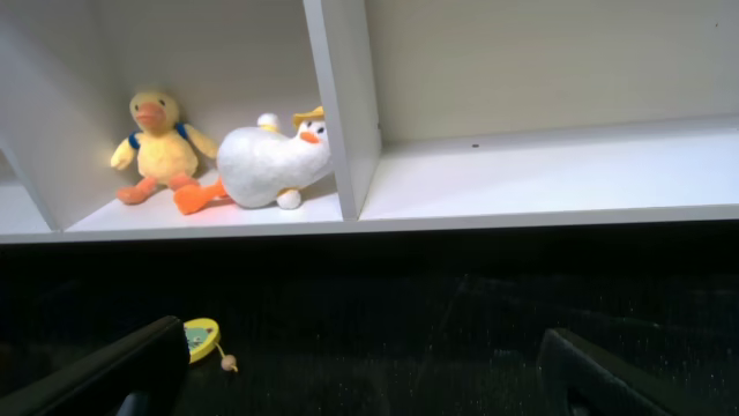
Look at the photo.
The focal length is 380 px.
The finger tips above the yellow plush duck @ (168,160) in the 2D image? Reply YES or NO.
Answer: NO.
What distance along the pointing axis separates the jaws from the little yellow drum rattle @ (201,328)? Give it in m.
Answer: Around 0.175 m to go.
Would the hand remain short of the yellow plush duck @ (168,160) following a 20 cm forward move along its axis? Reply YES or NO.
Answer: YES
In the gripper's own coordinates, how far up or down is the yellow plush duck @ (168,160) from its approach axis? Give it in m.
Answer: Go 0.080 m down.
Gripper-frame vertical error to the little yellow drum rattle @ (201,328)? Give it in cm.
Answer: The gripper should go 18.3 cm down.
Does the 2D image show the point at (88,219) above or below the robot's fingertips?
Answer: In the 2D image, the point at (88,219) is above the robot's fingertips.
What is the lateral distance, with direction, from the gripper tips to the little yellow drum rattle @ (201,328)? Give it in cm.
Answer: 15.5 cm left or so.
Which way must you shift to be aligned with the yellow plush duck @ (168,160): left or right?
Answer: My answer: left.
